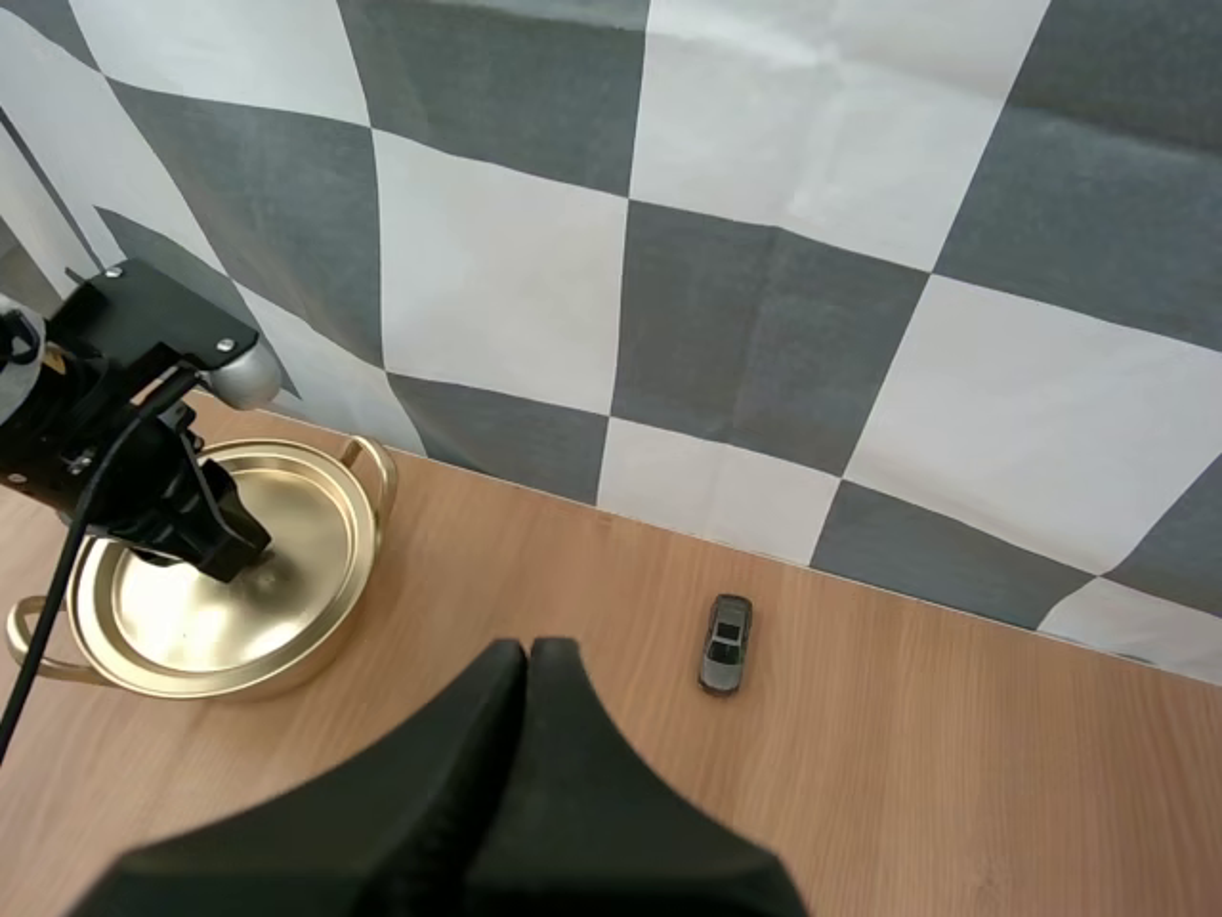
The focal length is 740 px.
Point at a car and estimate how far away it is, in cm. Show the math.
Pixel: (722, 660)
Edge pixels: (717, 694), (735, 597)
Span in the image = √((735 - 717)² + (694 - 597)²) = 99 px
Physical span ≈ 6.3 cm
Distance = focal length × physical span / span in the image = 740 × 6.3 / 99 = 47.1 cm
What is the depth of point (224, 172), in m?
0.456
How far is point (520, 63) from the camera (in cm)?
35.0
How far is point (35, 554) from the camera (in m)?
0.503
